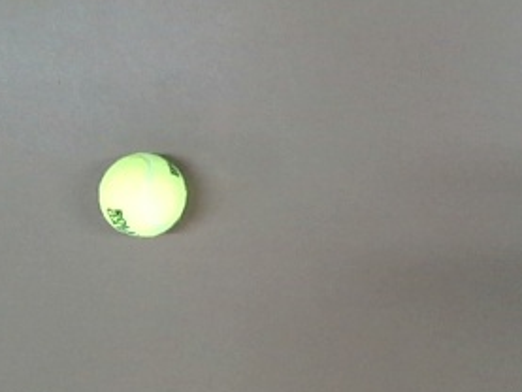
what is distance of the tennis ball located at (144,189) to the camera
roughly 0.566 meters

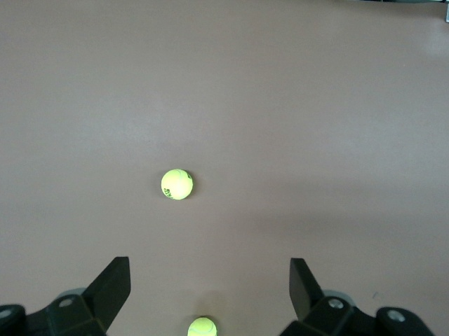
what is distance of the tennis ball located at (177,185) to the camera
roughly 0.577 meters

